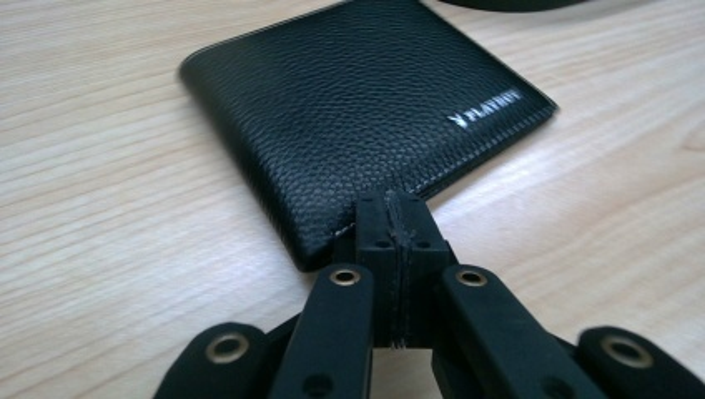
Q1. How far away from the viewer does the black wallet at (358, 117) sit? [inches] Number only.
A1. 5.0

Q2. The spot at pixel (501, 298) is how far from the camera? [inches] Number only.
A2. 2.5

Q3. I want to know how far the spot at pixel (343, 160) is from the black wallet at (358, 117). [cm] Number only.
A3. 3.0

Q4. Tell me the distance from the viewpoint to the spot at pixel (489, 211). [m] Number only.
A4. 0.122

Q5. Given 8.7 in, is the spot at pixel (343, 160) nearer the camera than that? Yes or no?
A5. yes

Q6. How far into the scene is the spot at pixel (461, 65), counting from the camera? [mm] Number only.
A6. 143

